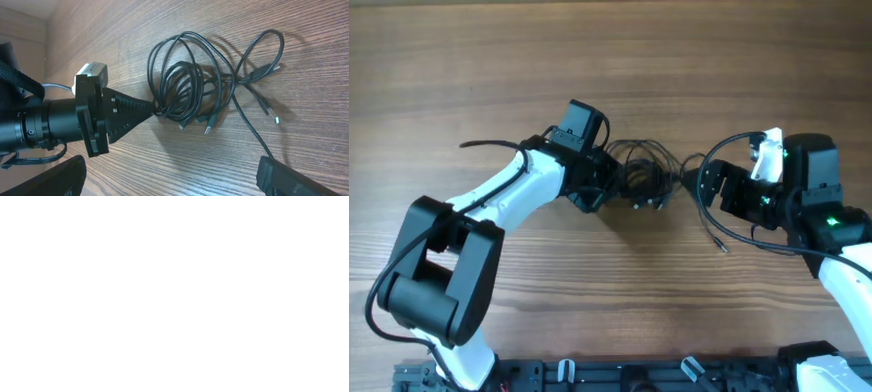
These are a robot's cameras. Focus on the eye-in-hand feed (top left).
From where this photo was taken, how far away is point (162, 178)? Give it in inches.
about 11.8 in
ok so point (62, 189) and point (25, 8), which one is further away from the camera in this shot
point (25, 8)
Measured from the camera, is point (265, 13) farther than point (187, 149)? Yes or no?
no
For point (262, 66) and point (105, 183), which is farther from the camera?
point (105, 183)
Length of the straight line joining point (262, 66) and point (25, 8)? Give it in inches.
about 37.1 in
